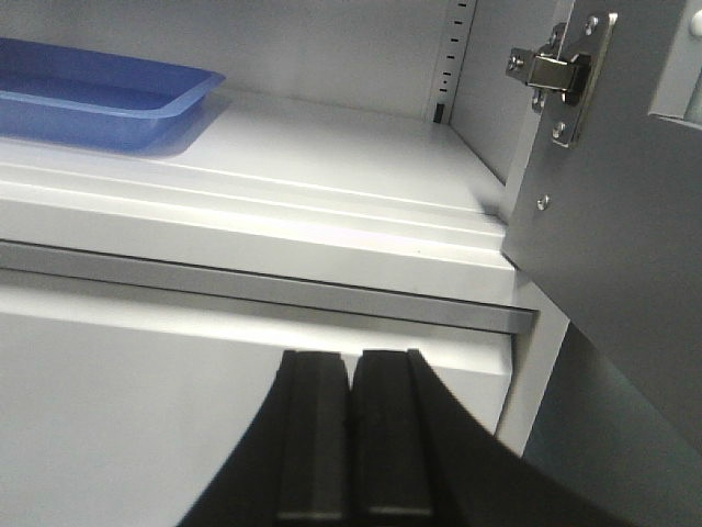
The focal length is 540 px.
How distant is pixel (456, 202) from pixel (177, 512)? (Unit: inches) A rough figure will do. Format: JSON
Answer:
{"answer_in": 11}
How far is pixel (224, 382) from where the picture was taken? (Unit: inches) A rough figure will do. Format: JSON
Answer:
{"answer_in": 13}
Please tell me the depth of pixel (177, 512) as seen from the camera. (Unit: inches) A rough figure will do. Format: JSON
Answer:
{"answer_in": 14}
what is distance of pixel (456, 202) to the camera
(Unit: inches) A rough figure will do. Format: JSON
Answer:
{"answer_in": 16}
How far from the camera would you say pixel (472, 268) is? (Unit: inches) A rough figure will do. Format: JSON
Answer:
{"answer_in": 12}
